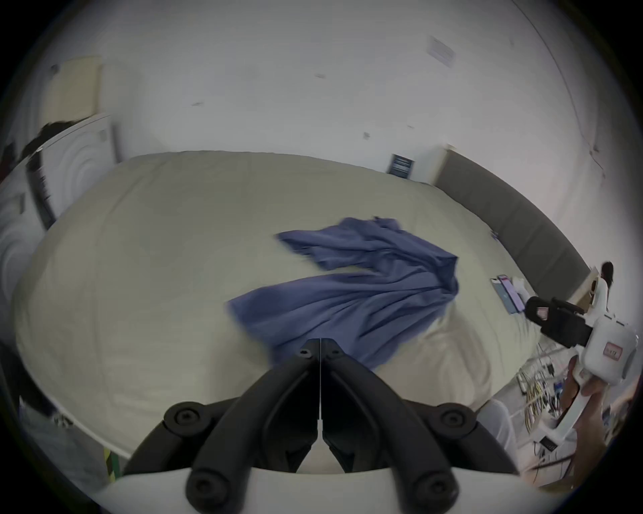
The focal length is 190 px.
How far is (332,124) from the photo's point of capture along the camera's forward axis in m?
0.910

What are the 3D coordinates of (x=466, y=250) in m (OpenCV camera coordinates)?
(0.510, -0.024, 0.548)

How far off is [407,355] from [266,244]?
321 millimetres

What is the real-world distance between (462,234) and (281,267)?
720mm

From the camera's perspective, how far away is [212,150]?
2.956 ft

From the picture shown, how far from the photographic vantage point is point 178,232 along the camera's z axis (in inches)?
13.02

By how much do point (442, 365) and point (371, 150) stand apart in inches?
45.75

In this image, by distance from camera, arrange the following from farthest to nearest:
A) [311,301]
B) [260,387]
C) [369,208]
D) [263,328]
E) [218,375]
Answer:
[369,208]
[311,301]
[263,328]
[218,375]
[260,387]

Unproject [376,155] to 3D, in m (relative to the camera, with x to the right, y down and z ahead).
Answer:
(0.344, -0.644, 1.056)

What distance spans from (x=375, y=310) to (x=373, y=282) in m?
0.060

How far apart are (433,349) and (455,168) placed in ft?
4.364

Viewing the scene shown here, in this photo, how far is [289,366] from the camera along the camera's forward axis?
0.078 meters

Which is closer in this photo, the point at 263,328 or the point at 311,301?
the point at 263,328

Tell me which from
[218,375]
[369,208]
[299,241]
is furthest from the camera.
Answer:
[369,208]

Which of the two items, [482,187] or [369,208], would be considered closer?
[369,208]

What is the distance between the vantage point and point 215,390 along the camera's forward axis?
0.167 meters

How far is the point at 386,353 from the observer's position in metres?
0.251

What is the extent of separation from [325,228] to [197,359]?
36.2cm

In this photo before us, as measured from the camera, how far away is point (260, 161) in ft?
2.439

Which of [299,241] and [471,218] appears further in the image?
[471,218]

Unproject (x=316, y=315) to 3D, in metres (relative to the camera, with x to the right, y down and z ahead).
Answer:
(-0.007, 0.084, 0.270)

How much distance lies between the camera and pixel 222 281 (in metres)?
0.279

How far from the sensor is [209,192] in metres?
0.468
